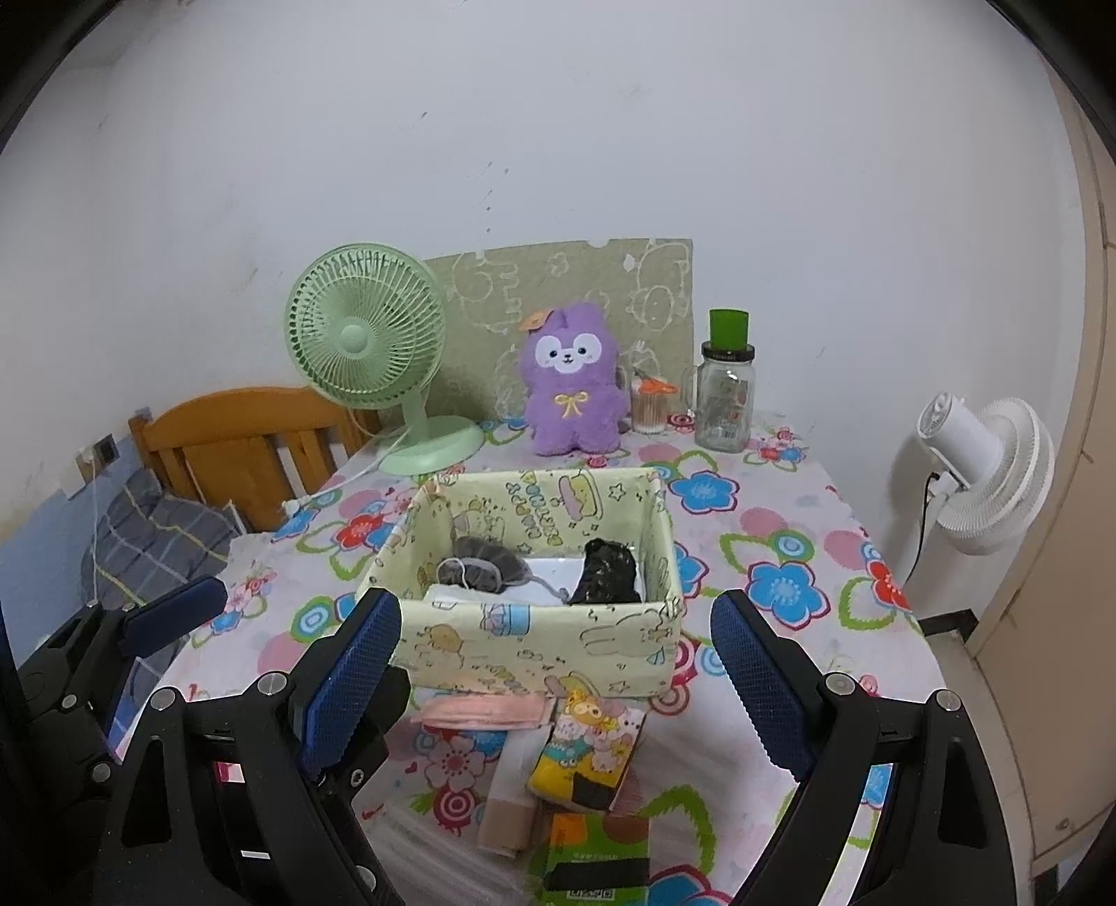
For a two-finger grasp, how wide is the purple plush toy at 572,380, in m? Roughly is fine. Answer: Approximately 0.12 metres.
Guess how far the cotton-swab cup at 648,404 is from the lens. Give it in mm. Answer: The depth is 593 millimetres.
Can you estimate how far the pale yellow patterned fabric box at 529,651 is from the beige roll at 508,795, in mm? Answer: Looks like 91 millimetres.
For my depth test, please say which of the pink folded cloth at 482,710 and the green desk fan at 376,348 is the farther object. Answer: My answer is the green desk fan.
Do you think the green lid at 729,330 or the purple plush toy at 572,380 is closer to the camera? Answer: That would be the green lid.
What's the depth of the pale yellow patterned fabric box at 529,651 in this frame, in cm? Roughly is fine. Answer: About 23 centimetres from the camera.
